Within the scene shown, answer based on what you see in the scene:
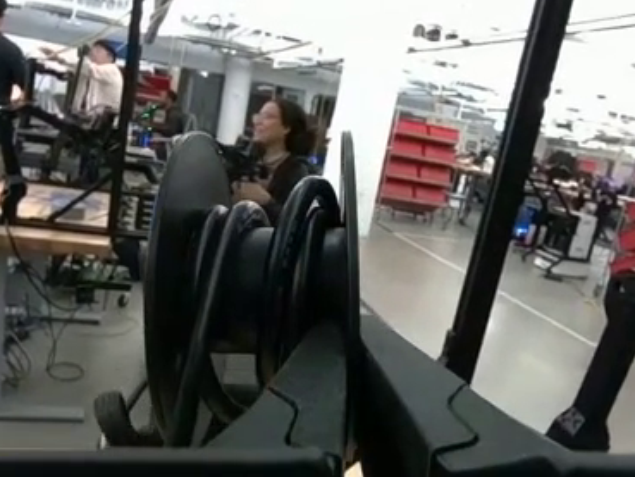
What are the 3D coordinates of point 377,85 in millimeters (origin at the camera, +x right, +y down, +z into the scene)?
(535, -1378, 5059)

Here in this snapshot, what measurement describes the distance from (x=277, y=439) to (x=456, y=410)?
22 mm

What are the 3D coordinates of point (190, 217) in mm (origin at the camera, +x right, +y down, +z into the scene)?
(-28, -5, 122)

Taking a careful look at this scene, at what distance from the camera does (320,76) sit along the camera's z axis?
5470 mm

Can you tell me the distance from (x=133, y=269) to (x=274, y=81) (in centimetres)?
280.0

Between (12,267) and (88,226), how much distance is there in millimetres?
319

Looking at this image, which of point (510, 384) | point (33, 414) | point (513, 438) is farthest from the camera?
point (510, 384)

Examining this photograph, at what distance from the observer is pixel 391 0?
4.931 m

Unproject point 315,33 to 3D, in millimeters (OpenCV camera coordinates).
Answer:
(-24, -1942, 5306)

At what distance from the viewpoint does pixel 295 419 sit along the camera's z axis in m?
0.065

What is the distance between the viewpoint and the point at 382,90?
506.4cm

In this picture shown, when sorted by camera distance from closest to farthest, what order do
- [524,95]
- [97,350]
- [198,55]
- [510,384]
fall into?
[524,95] < [97,350] < [510,384] < [198,55]

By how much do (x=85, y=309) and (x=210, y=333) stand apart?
331.0 centimetres

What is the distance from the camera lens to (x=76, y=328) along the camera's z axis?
9.540 feet

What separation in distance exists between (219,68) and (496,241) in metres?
5.076

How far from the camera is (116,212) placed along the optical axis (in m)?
2.126

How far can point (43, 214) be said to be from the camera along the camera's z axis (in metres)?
2.056

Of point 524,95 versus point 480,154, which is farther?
point 480,154

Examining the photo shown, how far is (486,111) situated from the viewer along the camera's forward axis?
5289 mm

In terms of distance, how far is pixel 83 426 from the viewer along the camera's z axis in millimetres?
2134

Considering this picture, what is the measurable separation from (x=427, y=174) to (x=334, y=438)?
5.375 m

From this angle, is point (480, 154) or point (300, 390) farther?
point (480, 154)

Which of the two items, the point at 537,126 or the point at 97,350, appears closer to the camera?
the point at 537,126
